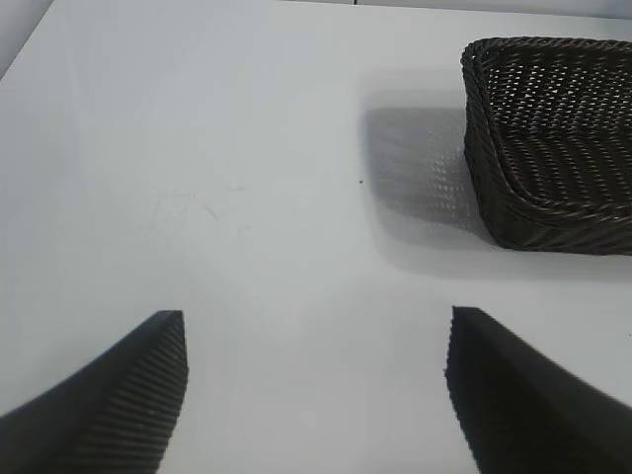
closer to camera: the spot at pixel (416, 274) or the spot at pixel (344, 118)?
spot at pixel (416, 274)
Which sits closer to the camera, the spot at pixel (287, 345) or the spot at pixel (138, 165), in this frame?
spot at pixel (287, 345)
Please tell me the depth of the spot at pixel (494, 287) as seen from the camera. Use millimeters.
412
what is distance of the spot at pixel (3, 142) to the camera
Use millimeters.
470
Quick check: how far is the spot at pixel (344, 118) from the spot at pixel (360, 51), in millimeters?
123
Estimate the camera's range to the spot at pixel (360, 51). Use millimeters.
603
Find the distance between the spot at pixel (494, 287) and the spot at pixel (3, 142). Use millimeters.
452
